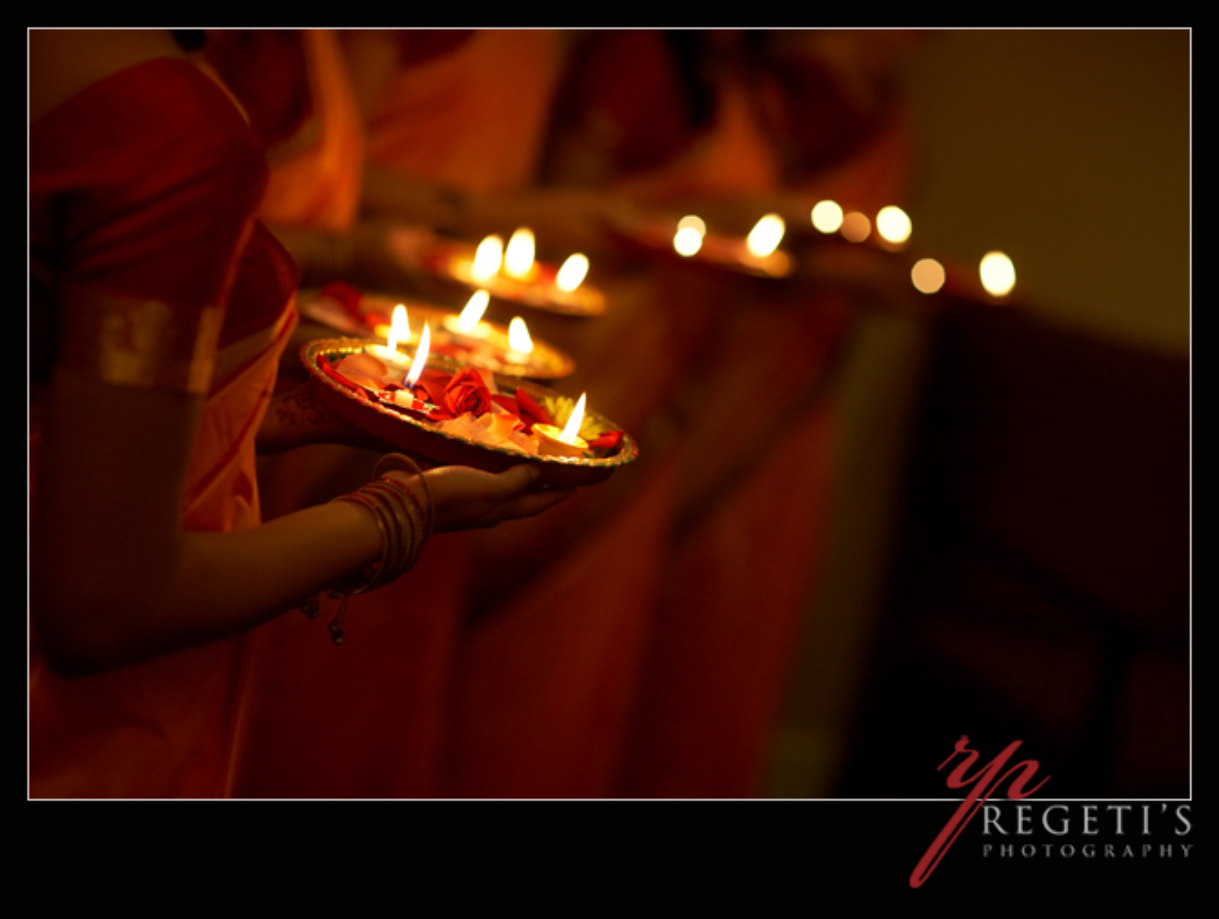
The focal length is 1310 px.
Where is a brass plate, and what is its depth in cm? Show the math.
Position in the image: (446, 441)
Opposite edges: (304, 364), (610, 474)
Span in pixels = √((610 - 304)² + (474 - 364)²) = 325 px
Actual span ≈ 25.0 cm
Distance = focal length · actual span / span in pixels = 1310 · 25.0 / 325 = 100.8 cm
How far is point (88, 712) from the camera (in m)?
1.105
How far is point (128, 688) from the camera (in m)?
1.112
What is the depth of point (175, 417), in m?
0.975
